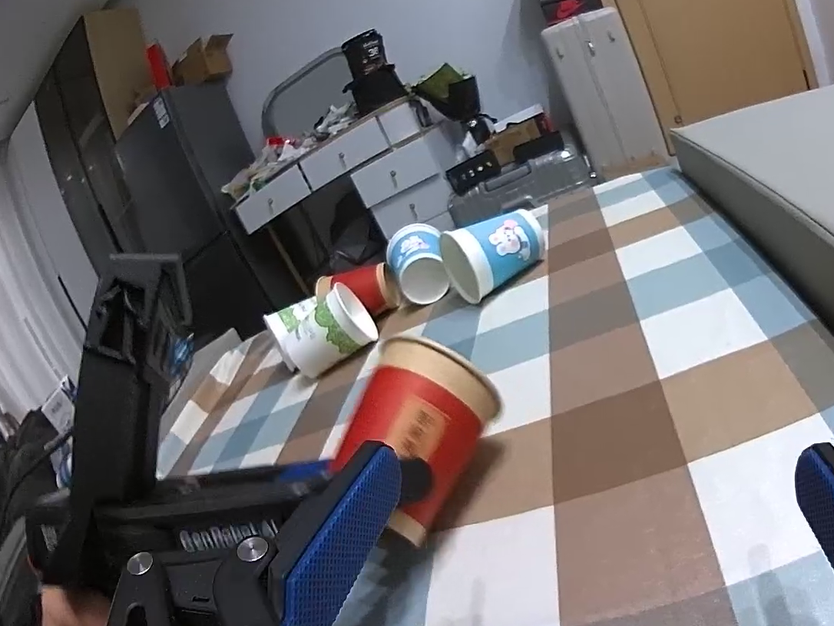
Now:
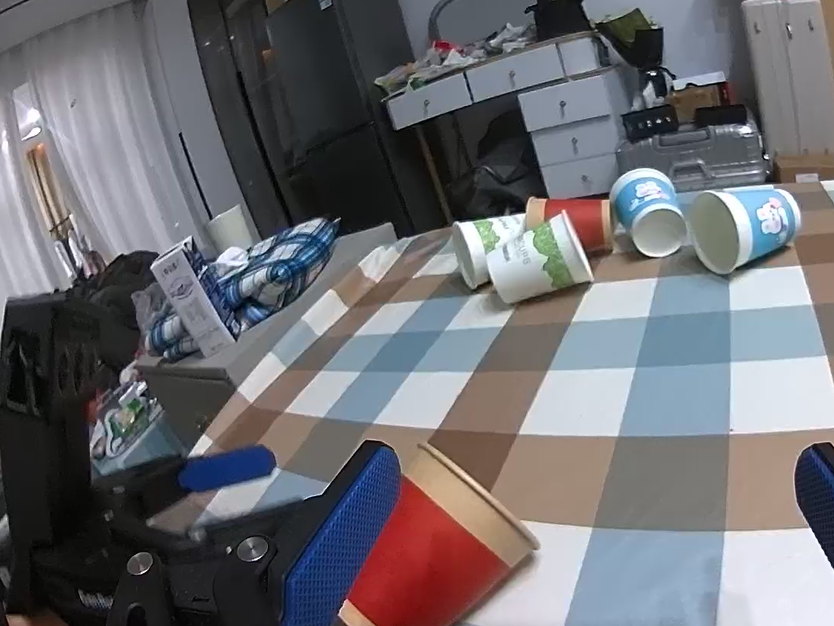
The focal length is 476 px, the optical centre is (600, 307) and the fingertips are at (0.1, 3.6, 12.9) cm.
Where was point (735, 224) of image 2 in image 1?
[467, 257]
